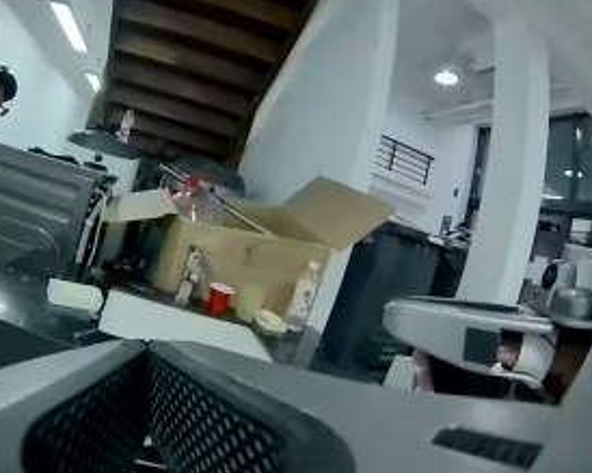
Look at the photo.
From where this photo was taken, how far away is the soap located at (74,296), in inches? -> 23.6 in.
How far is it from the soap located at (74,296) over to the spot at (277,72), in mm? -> 2124 mm.
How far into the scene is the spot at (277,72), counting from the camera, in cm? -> 221.9 cm.
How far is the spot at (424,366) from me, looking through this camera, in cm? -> 24.8 cm.
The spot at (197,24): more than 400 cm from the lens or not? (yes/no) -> No.
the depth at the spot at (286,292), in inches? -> 45.0 in.
